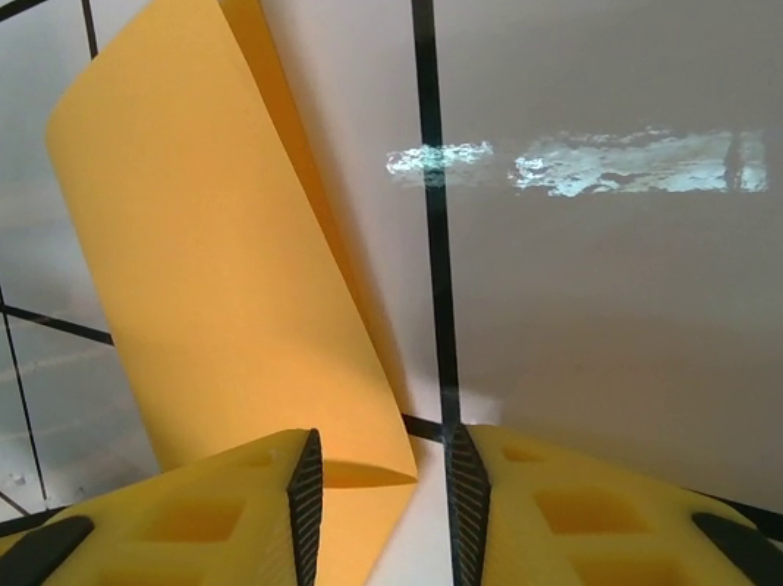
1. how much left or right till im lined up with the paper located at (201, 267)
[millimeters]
Left 43 mm.
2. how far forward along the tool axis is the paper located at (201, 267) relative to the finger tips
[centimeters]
5.2 cm.
